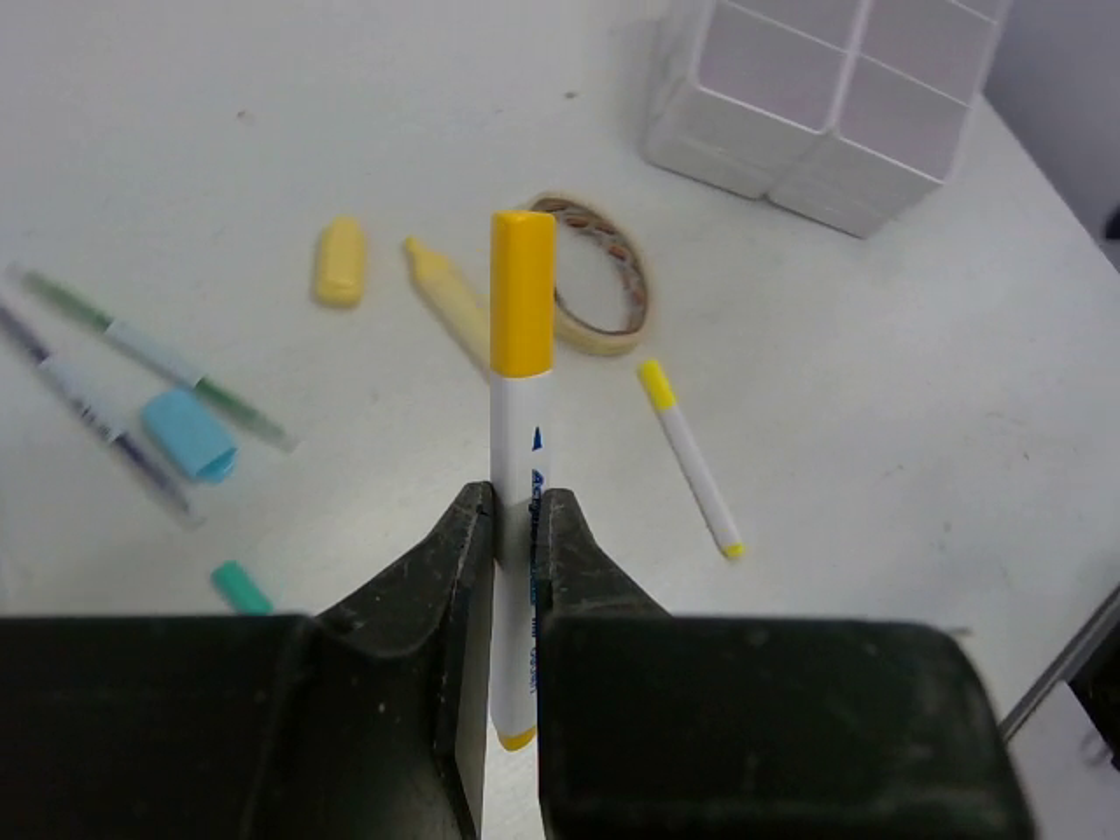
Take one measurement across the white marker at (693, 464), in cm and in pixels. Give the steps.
Actual size ≈ 12.3 cm
Edges: (645, 361), (736, 556)
Apparent size = √((736 - 645)² + (556 - 361)²) = 215 px
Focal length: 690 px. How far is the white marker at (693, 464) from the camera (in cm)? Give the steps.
Distance from the camera = focal length · actual size / apparent size = 690 · 12.3 / 215 = 39.5 cm
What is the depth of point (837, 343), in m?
0.464
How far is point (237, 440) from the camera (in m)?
0.328
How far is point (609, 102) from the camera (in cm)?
46.8
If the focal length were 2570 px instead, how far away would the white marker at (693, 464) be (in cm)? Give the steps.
Distance from the camera = focal length · actual size / apparent size = 2570 · 12.3 / 215 = 147.0 cm
